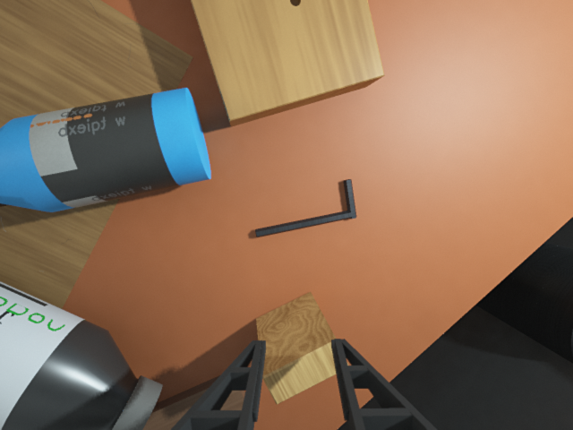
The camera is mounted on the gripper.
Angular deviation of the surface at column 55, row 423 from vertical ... 60 degrees
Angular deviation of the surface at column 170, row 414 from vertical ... 90 degrees
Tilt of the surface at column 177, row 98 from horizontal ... 43 degrees
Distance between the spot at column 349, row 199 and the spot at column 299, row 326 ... 80 mm
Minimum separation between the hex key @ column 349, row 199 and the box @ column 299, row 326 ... 42 mm
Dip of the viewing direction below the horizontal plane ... 78 degrees
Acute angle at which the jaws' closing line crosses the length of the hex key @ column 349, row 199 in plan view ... 8 degrees
